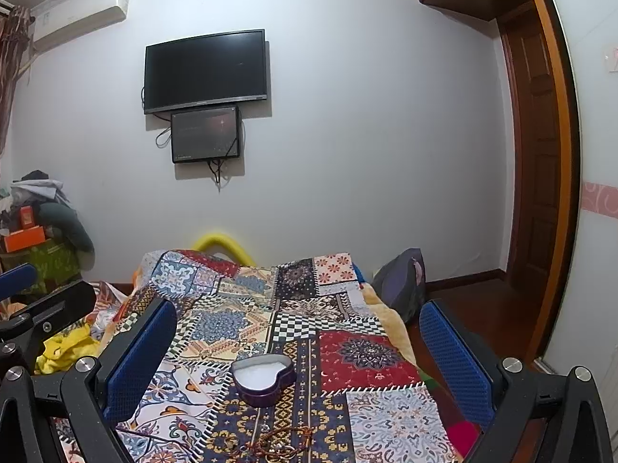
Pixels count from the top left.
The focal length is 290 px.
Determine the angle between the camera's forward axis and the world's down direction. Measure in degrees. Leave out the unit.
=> 79
